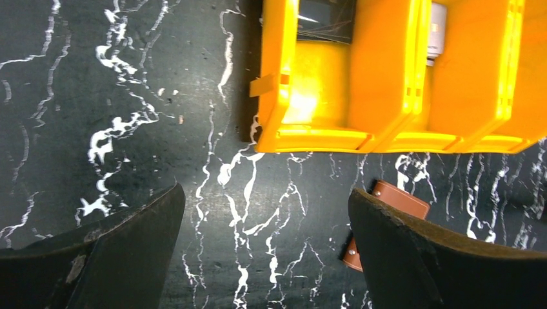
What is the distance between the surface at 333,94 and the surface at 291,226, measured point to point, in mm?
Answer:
The distance separating the surface at 333,94 and the surface at 291,226 is roughly 146 millimetres.
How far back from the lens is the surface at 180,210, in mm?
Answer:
From where the picture was taken, the surface at 180,210 is about 142 millimetres away.
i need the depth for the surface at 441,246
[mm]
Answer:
Seen from the camera, the surface at 441,246 lies at a depth of 69 millimetres.
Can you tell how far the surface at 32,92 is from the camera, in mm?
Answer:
The distance between the camera and the surface at 32,92 comes out to 207 millimetres.
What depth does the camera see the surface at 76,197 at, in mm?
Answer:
In this image, the depth of the surface at 76,197 is roughly 224 millimetres.
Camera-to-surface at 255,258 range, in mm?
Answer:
By my estimate, the surface at 255,258 is 285 millimetres from the camera.
